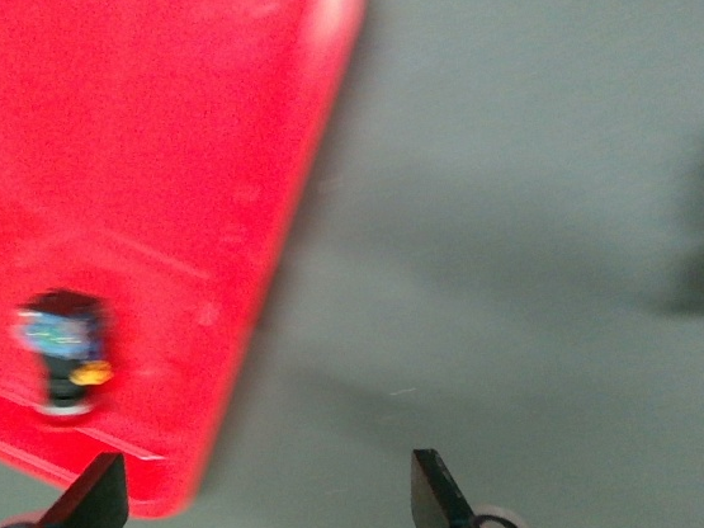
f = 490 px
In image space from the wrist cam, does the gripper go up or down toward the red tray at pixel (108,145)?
up

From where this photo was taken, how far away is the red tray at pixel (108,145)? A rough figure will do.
23 cm

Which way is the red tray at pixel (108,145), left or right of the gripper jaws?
left

